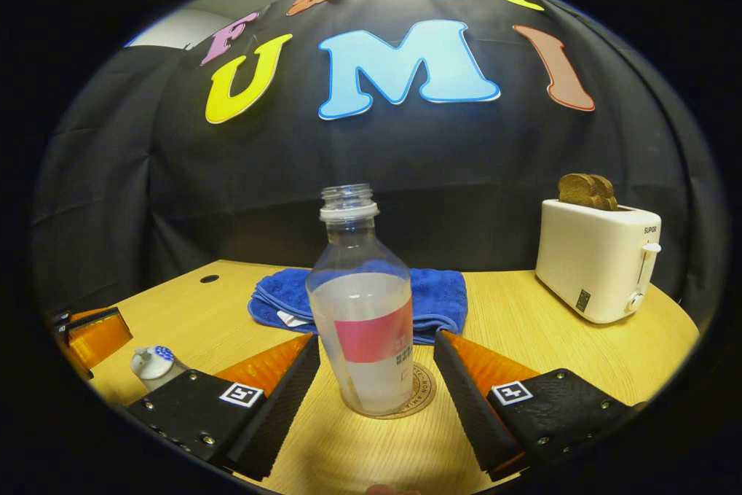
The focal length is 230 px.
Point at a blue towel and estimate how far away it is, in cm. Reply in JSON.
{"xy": [437, 286], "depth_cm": 26.1}
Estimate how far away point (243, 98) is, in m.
0.36
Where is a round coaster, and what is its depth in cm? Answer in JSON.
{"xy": [424, 383], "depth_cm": 14.7}
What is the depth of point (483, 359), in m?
0.10
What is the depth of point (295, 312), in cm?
24.8
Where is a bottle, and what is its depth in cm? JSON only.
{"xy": [360, 293], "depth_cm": 9.2}
